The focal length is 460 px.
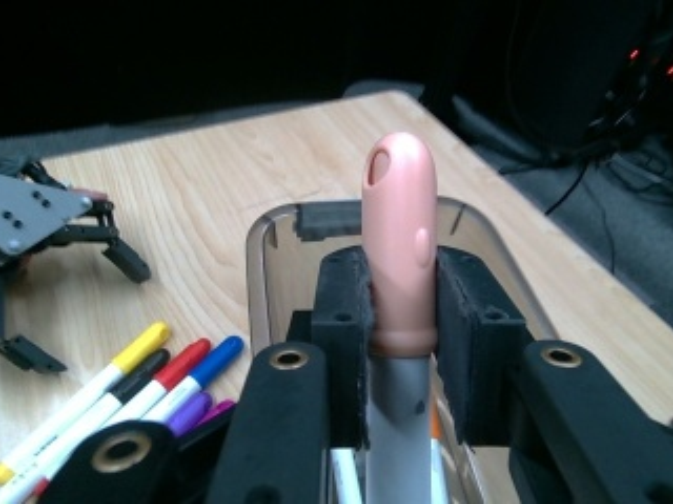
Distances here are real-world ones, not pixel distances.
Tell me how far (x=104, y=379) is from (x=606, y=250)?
154.2 cm

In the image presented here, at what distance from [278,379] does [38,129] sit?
132.3cm

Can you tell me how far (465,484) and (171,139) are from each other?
468mm

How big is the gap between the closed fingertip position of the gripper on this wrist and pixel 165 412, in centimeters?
26.4

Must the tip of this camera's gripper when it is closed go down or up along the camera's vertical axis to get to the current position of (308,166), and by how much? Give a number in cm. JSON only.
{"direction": "up", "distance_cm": 10.8}

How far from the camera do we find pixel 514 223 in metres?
0.50

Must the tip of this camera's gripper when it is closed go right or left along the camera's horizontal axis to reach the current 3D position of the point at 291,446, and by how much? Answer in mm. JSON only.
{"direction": "left", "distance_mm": 20}

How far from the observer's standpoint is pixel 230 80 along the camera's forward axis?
130.3 cm

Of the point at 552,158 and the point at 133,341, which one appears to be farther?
the point at 552,158

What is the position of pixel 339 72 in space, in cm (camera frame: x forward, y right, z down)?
(147.4, 1.3, -58.0)

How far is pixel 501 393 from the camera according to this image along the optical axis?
7.5 centimetres

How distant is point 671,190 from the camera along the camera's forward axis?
5.551ft

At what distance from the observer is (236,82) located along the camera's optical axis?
4.315ft

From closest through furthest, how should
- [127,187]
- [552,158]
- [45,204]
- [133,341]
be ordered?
1. [45,204]
2. [133,341]
3. [127,187]
4. [552,158]

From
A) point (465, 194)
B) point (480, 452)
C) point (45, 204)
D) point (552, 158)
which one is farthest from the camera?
point (552, 158)

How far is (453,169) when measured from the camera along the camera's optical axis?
55.9 centimetres

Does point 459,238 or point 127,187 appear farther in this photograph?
point 127,187

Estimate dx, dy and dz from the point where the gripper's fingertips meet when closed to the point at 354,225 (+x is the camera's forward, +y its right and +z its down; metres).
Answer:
(0.205, -0.002, -0.027)

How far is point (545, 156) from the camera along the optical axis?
1.71 metres

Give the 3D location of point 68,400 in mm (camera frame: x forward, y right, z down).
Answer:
(332, -190, 105)

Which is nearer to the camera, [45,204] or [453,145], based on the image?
[45,204]

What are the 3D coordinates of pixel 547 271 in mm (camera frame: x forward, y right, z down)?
(458, 218, 21)

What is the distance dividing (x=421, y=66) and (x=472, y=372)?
68.28 inches

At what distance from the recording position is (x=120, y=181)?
0.49m

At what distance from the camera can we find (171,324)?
37.9 cm

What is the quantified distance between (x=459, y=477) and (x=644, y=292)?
1.34 m

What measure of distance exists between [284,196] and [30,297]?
0.803 feet
